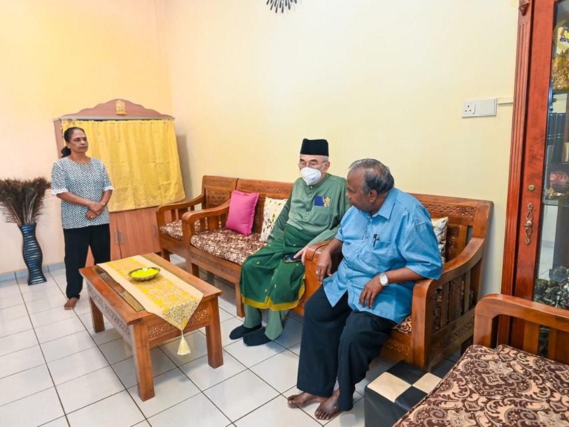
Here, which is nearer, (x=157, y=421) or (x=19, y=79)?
(x=157, y=421)

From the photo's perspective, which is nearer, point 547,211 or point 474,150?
point 547,211

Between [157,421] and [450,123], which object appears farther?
[450,123]

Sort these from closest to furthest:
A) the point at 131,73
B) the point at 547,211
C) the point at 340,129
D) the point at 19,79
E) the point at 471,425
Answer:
the point at 471,425
the point at 547,211
the point at 340,129
the point at 19,79
the point at 131,73

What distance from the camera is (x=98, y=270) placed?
249 centimetres

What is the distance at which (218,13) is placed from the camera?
3.61 meters

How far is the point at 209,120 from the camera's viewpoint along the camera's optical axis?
13.2 ft

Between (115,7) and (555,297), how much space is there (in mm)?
4657

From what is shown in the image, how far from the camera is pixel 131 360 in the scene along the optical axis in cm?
224

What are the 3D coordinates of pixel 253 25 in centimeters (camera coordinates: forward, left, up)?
(324, 27, 163)

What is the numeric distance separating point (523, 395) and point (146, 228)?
12.1ft

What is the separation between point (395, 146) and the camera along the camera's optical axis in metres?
2.41

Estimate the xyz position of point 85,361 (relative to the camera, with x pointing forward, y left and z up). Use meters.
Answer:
(2.25, 1.21, -0.89)

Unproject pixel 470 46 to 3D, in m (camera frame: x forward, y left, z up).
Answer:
(2.01, -0.99, 0.89)

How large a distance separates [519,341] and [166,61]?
14.6 feet

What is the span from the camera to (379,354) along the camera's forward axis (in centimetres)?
177

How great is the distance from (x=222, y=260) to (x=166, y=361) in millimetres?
829

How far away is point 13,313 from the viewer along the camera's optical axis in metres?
2.97

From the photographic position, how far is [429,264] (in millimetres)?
1597

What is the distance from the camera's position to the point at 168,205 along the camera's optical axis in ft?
12.2

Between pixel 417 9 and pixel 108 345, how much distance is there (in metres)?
2.79

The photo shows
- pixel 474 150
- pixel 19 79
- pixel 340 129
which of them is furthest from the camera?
pixel 19 79

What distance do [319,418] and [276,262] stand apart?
940 mm
